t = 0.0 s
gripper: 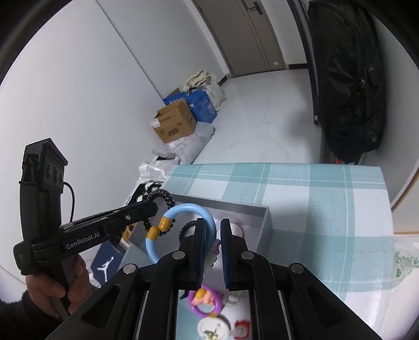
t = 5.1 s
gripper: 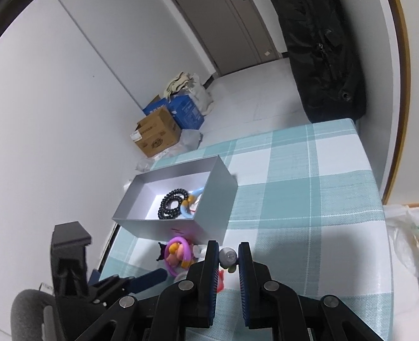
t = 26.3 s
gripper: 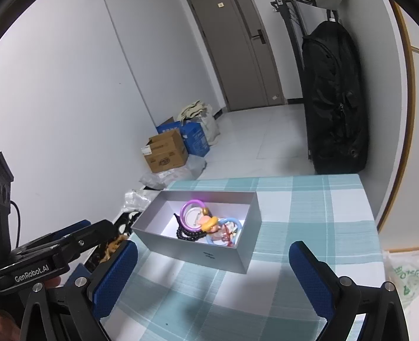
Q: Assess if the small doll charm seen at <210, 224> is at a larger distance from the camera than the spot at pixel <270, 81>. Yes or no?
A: No
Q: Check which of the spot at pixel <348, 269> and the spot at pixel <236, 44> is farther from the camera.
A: The spot at pixel <236, 44>
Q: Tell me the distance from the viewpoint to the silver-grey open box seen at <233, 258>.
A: 7.4 inches
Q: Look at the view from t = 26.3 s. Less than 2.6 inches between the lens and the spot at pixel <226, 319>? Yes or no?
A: No
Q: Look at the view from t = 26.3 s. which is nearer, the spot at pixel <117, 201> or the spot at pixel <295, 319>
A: The spot at pixel <295, 319>
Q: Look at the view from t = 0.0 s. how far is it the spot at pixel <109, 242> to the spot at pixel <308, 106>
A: 65.3 inches
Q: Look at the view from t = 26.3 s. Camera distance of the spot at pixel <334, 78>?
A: 11.3 inches
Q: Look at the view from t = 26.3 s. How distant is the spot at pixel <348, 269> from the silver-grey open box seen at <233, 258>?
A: 5.9 inches
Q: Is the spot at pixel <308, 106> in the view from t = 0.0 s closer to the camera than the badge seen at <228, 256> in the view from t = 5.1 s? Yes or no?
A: No
